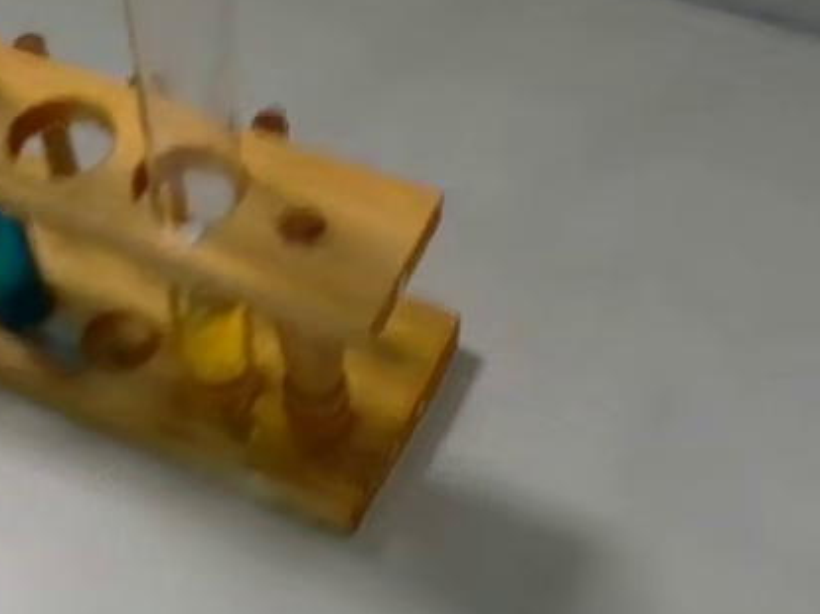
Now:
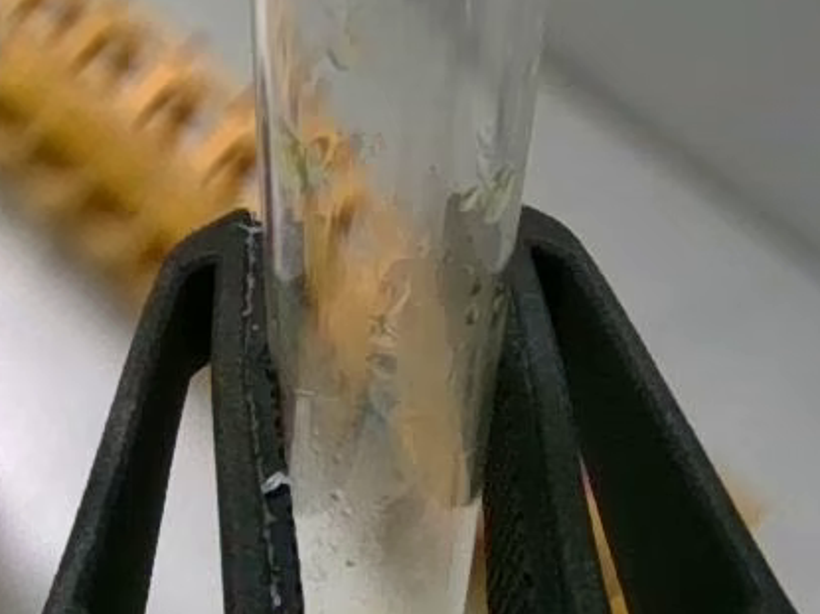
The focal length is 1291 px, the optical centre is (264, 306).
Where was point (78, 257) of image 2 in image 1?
out of view
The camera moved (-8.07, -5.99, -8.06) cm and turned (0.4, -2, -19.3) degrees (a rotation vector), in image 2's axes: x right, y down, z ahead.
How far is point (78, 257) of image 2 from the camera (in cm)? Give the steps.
Match in image 1: out of view, so can't triangulate
Estimated depth ~ 45.5 cm
